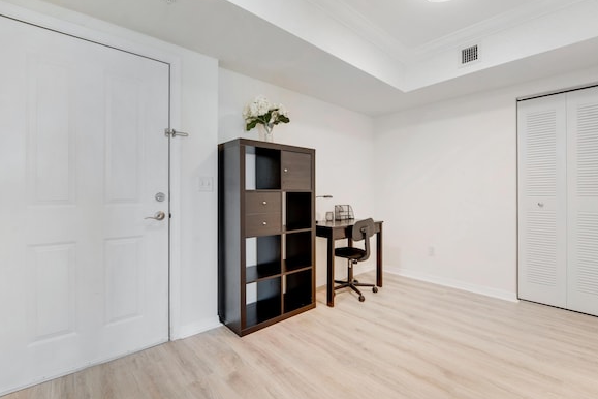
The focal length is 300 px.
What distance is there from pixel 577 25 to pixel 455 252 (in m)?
2.39

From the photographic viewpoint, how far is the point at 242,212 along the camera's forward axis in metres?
2.35

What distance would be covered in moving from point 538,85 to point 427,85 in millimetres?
1064

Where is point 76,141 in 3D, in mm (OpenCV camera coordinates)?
(-1409, -371, 1922)

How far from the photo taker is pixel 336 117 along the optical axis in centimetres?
379

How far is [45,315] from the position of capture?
72.0 inches

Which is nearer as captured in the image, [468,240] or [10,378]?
[10,378]

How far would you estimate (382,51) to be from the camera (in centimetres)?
297

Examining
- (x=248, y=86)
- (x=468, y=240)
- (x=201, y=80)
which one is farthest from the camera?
(x=468, y=240)

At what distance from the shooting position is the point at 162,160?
7.39ft

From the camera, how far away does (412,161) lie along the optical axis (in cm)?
394

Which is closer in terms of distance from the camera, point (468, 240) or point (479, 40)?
point (479, 40)

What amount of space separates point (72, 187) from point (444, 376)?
2611 mm

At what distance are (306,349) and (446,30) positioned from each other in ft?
9.90

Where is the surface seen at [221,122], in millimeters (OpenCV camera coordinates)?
(-702, -702, 2713)

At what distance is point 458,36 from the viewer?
2777mm

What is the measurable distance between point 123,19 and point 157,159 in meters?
0.93

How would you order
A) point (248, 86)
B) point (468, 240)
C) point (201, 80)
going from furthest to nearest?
point (468, 240)
point (248, 86)
point (201, 80)

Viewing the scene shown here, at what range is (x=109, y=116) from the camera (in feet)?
6.69

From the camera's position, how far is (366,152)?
425 centimetres

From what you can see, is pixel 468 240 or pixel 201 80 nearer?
pixel 201 80

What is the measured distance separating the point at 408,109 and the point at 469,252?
200 cm

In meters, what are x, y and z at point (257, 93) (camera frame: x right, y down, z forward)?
(-0.41, -1.06, 2.96)
